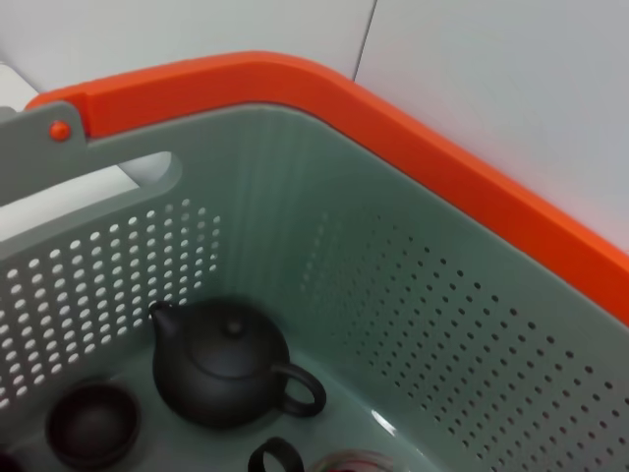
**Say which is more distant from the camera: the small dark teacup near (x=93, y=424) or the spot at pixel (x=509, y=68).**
The small dark teacup near (x=93, y=424) is further away.

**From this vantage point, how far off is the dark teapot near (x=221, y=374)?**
0.336 metres, roughly.

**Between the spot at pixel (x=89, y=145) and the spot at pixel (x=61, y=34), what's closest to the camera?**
The spot at pixel (x=89, y=145), I think.

